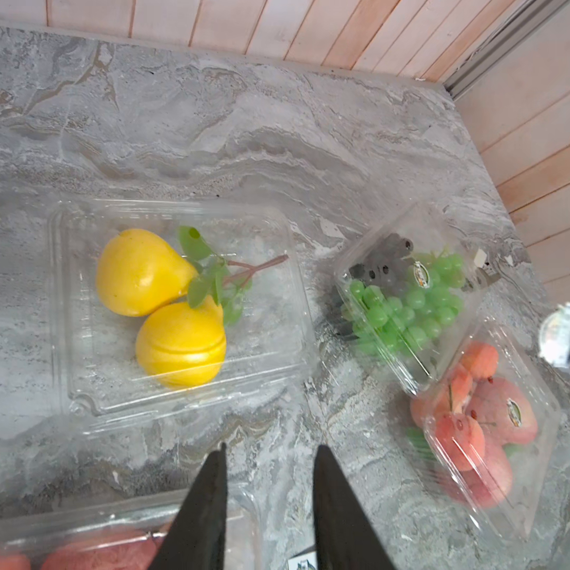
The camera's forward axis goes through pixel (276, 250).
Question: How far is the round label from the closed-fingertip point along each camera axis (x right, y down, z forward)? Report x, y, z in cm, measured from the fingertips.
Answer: (22.7, 8.0, 23.1)

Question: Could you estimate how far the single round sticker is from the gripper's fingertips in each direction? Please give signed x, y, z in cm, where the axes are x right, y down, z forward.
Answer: (11.9, -2.3, 4.8)

